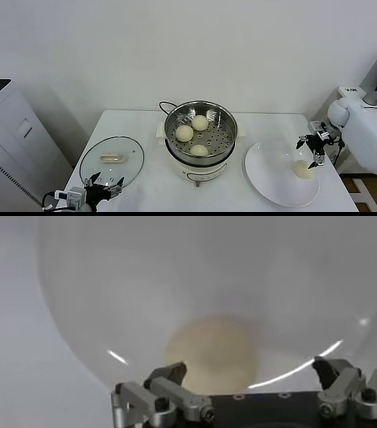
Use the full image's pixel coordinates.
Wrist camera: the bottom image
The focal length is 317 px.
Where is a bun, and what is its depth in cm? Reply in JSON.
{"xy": [211, 350], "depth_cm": 29.7}
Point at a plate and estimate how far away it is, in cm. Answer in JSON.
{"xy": [213, 227], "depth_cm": 30.2}
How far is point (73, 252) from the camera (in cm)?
28.4
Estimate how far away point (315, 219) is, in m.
0.308
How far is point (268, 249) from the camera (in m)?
0.307
